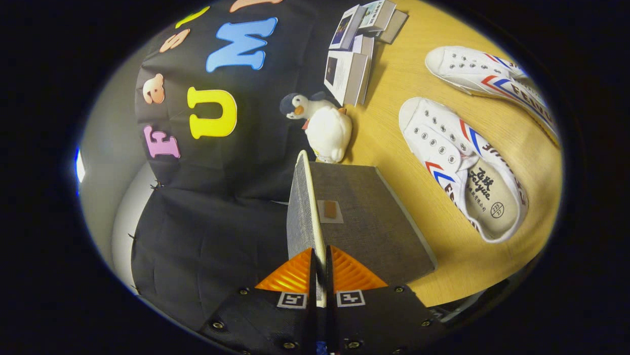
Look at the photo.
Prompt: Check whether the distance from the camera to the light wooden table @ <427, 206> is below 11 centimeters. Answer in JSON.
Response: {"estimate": false}

